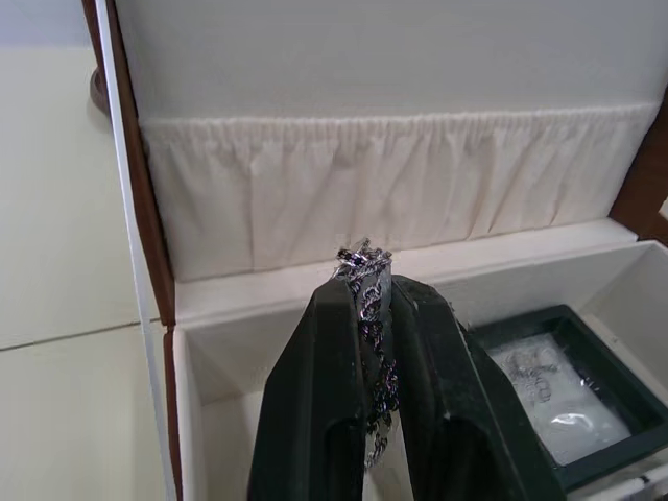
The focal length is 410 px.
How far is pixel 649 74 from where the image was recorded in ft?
0.591

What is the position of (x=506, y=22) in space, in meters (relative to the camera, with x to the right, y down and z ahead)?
(0.062, -0.082, 0.148)

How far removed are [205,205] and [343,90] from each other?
2.46 inches

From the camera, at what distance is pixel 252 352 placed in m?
0.161

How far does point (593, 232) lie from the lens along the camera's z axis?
0.686 feet

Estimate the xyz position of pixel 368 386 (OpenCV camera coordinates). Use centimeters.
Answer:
(0.7, 2.9, 8.6)

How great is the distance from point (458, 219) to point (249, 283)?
3.86 inches

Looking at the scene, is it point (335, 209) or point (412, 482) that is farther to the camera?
point (335, 209)

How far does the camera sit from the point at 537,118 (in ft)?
0.573

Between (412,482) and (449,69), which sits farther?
(449,69)

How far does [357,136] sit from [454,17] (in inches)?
2.03

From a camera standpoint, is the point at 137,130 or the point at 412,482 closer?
the point at 412,482

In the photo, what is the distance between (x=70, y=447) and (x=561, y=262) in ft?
0.744

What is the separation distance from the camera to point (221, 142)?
0.136 m

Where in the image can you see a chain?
(371, 302)

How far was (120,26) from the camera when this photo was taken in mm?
109

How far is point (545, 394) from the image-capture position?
0.590ft

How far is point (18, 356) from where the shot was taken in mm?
198
